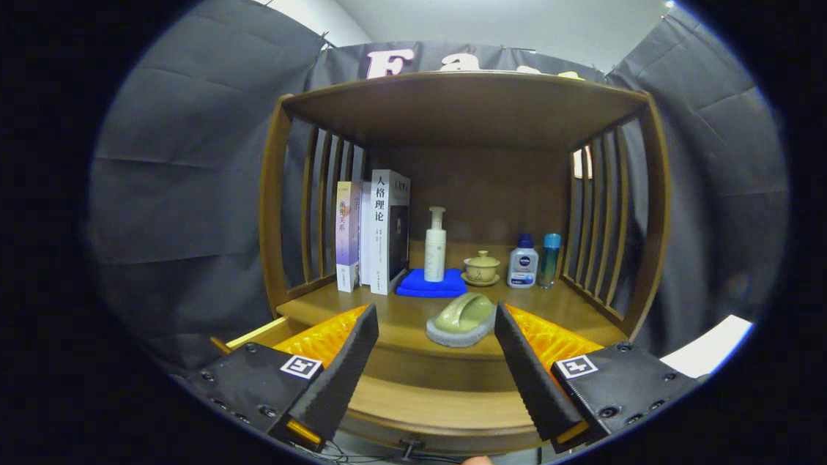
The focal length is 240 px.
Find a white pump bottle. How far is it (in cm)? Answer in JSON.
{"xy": [434, 254], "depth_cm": 49.5}
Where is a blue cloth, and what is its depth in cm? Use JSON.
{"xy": [417, 287], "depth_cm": 43.7}
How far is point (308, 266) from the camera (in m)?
0.39
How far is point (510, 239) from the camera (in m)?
0.58
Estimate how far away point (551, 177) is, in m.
0.56
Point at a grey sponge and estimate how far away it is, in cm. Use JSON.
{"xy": [447, 338], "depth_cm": 26.0}
